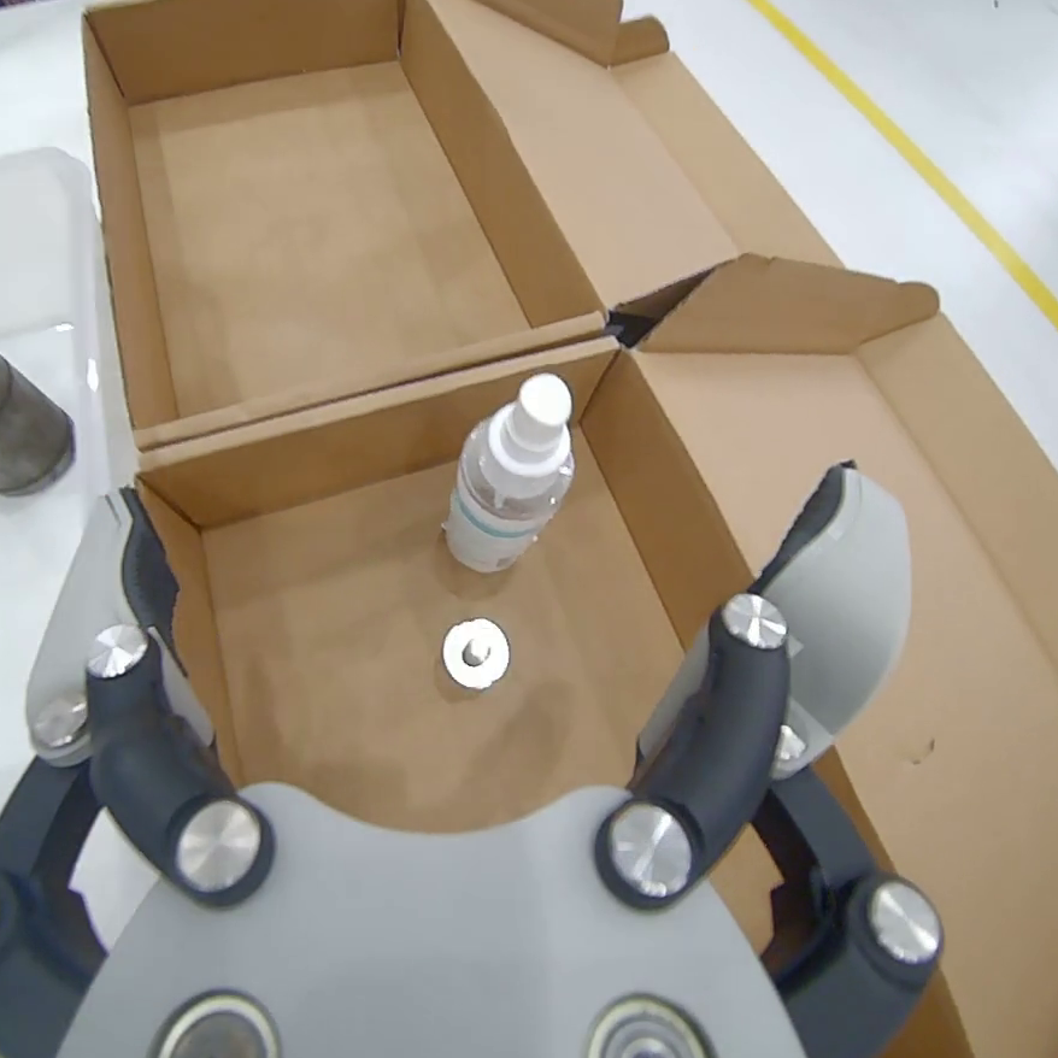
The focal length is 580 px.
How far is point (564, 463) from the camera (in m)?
0.186
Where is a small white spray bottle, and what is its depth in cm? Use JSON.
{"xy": [509, 477], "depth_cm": 18.4}
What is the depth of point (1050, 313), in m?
1.293
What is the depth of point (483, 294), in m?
0.349
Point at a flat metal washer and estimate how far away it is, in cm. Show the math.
Pixel: (477, 656)
Edges: (475, 618), (475, 691)
Span in pixels = 691 − 618 = 73 px
Actual span ≈ 3.2 cm
Distance = focal length × actual span / span in pixels = 580 × 3.2 / 73 = 25.4 cm
